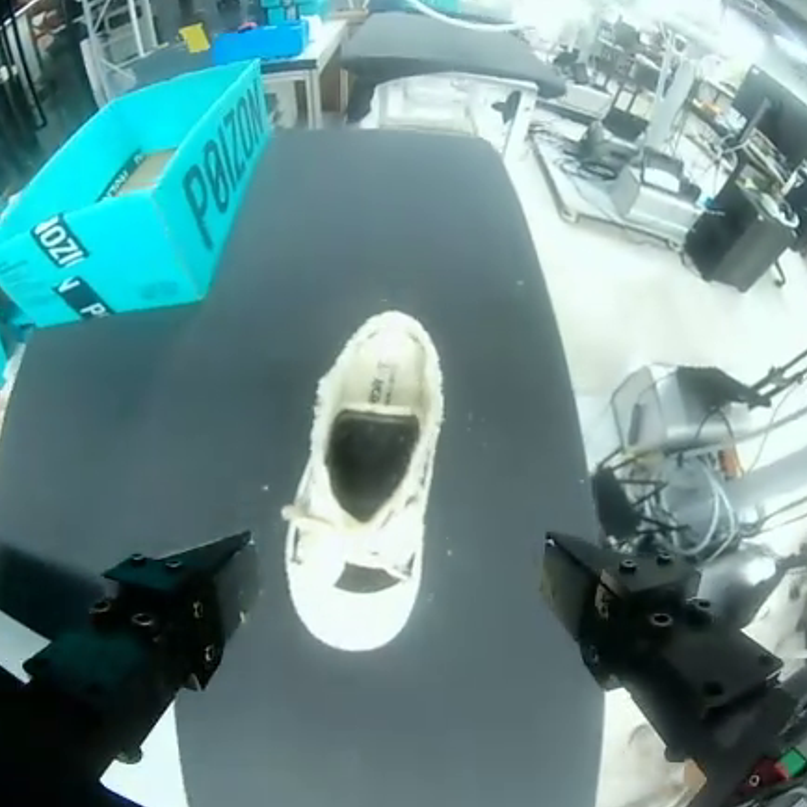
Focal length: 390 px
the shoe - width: 7.6 cm
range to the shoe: 24.3 cm
